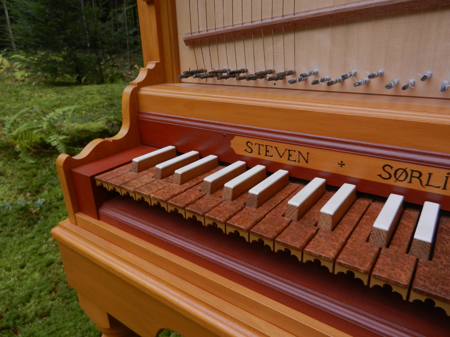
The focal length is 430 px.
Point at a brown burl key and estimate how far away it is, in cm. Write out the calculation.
Location: (398, 257)
Endpoints: (392, 290), (410, 208)
Size in pixels = √((410 − 392)² + (290 − 208)²) = 84 px
True size ≈ 7.7 cm
Distance = focal length × true size / size in pixels = 430 × 7.7 / 84 = 39.4 cm
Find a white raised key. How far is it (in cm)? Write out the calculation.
Location: (425, 231)
Endpoints: (418, 257), (433, 202)
Size in pixels = √((433 − 418)² + (257 − 202)²) = 57 px
True size ≈ 5.4 cm
Distance = focal length × true size / size in pixels = 430 × 5.4 / 57 = 40.7 cm
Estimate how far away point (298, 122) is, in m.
0.53
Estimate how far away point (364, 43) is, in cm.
54.2
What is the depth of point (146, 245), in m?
0.56
